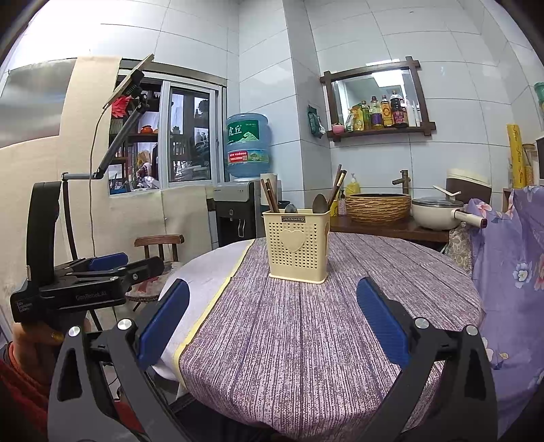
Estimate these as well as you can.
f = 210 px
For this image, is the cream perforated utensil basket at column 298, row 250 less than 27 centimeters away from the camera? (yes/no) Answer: no
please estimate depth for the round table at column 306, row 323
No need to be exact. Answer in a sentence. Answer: The scene depth at the round table at column 306, row 323 is 30 centimeters.
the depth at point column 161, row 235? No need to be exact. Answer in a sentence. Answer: The scene depth at point column 161, row 235 is 104 centimeters.
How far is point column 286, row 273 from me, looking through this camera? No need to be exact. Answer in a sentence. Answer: Point column 286, row 273 appears at a camera distance of 47 centimeters.
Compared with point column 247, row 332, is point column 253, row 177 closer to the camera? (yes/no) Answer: no
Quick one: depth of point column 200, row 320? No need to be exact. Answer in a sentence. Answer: The distance from the camera to point column 200, row 320 comes out to 31 centimeters.
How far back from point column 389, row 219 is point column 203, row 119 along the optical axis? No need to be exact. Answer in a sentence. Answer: From the viewpoint, point column 203, row 119 is farther than point column 389, row 219 by approximately 36 centimeters.
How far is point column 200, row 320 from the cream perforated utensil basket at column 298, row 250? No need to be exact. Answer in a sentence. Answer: distance from point column 200, row 320 to the cream perforated utensil basket at column 298, row 250 is roughly 24 centimeters
